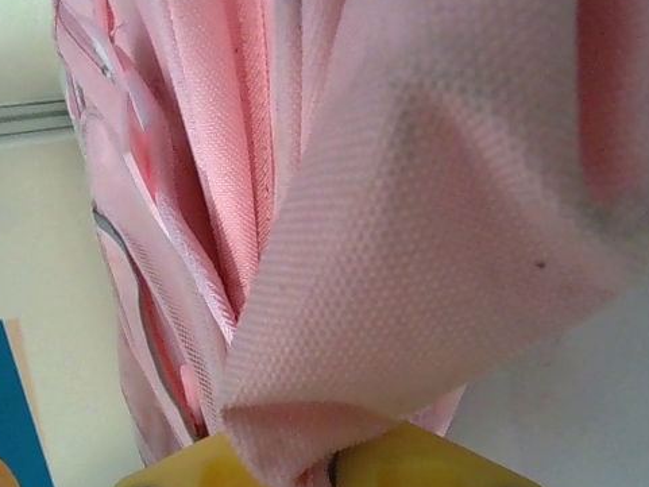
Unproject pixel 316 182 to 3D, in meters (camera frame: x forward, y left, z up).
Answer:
(0.061, 0.001, 0.007)

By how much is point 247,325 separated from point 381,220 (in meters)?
0.021

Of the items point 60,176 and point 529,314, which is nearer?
point 529,314

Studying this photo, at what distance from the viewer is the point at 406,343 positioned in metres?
0.063

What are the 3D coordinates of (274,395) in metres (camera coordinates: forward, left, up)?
(0.063, 0.006, -0.018)

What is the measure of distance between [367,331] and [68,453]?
676 millimetres

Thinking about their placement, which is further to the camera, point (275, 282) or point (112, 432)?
point (112, 432)

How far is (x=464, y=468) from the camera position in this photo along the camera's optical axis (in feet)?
0.228

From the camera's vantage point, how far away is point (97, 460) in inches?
24.75

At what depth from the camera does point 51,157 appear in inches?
26.66

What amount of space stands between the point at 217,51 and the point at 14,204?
648 millimetres

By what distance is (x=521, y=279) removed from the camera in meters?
0.062

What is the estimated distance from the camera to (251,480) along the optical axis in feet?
0.223

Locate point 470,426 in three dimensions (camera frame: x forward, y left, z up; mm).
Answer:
(198, -55, -69)

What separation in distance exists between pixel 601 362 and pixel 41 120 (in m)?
0.706

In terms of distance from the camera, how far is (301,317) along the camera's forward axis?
0.199 ft

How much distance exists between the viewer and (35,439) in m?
0.603

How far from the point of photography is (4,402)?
59.7 centimetres

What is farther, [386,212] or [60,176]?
[60,176]

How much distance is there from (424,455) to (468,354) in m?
0.017
